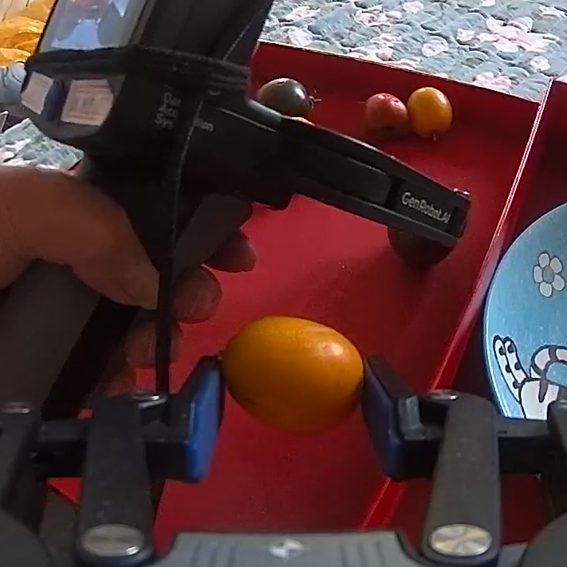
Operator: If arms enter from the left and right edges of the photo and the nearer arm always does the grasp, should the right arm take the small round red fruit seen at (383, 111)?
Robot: Yes
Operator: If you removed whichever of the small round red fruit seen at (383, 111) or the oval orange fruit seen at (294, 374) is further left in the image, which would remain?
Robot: The small round red fruit
